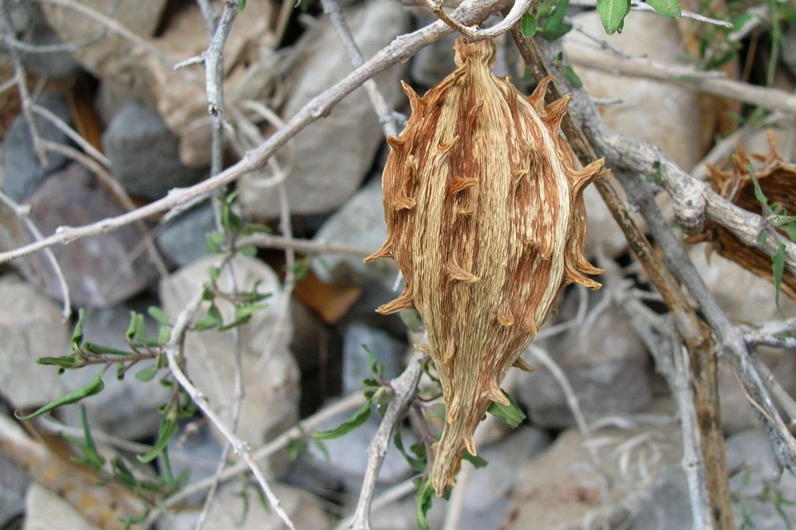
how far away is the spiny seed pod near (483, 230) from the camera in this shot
approx. 15.7cm
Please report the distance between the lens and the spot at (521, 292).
approx. 16.1cm
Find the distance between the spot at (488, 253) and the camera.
approx. 15.7cm
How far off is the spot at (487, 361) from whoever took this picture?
approx. 16.4cm
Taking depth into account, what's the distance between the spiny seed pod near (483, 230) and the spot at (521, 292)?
approx. 1.3cm
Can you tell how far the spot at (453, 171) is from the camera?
approx. 15.7cm
